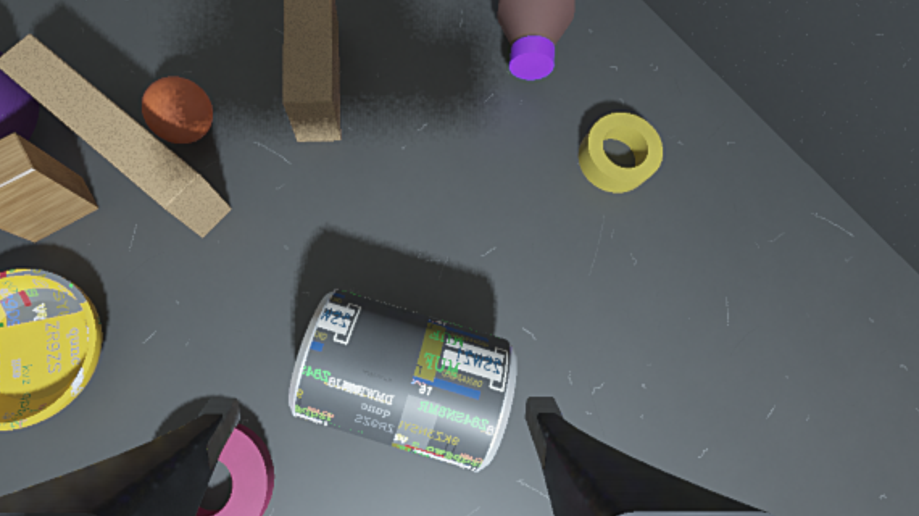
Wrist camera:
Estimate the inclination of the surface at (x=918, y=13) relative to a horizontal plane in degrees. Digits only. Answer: 90
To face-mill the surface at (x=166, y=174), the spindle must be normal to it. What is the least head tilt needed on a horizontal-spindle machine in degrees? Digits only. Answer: 90
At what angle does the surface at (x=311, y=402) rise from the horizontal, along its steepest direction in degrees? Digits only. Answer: 45
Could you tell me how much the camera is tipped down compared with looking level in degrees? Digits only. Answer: 74
